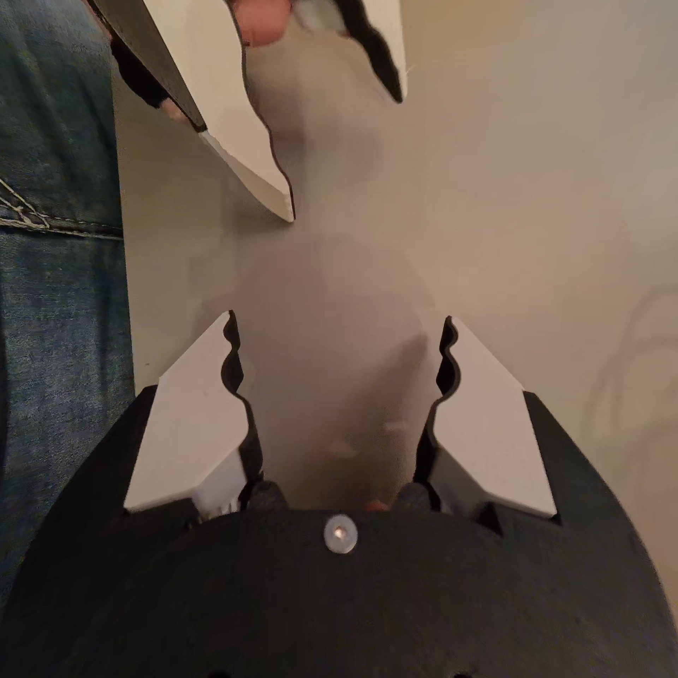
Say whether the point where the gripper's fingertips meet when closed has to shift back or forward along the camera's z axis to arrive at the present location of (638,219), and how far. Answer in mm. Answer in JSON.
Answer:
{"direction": "forward", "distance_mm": 41}

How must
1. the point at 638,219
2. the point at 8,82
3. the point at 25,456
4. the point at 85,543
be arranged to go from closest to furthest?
1. the point at 85,543
2. the point at 25,456
3. the point at 8,82
4. the point at 638,219

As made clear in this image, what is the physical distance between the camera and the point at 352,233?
0.168 meters

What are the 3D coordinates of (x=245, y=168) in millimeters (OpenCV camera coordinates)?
(-42, -77, 128)

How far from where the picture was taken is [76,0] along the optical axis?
19.0 centimetres

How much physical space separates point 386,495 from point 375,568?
0.106 m

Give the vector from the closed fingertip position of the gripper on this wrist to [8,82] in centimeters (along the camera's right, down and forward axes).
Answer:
(-18.8, -13.1, 0.9)

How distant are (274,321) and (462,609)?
132 millimetres

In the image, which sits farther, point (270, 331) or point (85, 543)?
point (270, 331)

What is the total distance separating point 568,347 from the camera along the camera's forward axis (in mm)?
169

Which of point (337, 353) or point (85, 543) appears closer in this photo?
point (85, 543)

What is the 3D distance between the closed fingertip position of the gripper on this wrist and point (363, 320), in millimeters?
15

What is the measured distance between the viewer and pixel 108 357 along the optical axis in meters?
0.161

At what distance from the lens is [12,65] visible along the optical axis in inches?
6.45

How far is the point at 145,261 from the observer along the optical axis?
149 mm

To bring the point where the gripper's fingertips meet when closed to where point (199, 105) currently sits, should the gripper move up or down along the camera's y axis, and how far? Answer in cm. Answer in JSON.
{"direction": "up", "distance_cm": 7.4}

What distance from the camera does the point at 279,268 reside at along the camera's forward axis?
0.519ft

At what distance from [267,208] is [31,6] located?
19.7 cm

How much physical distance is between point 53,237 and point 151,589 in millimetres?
198

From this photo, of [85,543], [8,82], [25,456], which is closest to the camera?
[85,543]

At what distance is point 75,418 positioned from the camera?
0.482 ft

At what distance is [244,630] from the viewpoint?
1.56 inches

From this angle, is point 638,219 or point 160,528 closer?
point 160,528

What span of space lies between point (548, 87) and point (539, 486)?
0.923ft

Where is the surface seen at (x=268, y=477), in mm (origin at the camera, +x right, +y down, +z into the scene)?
(-34, 67, 137)

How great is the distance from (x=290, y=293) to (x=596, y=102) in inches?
10.58

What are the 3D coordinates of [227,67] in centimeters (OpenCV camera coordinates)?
(-4.2, -10.3, 10.8)
